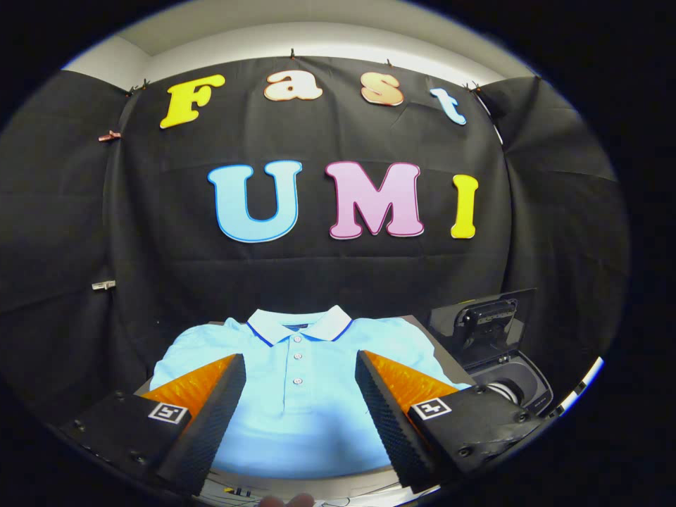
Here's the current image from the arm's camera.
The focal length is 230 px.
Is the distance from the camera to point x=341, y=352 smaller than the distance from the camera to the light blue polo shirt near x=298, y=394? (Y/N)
N
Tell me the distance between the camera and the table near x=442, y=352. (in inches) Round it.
11
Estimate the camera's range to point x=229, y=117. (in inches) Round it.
26
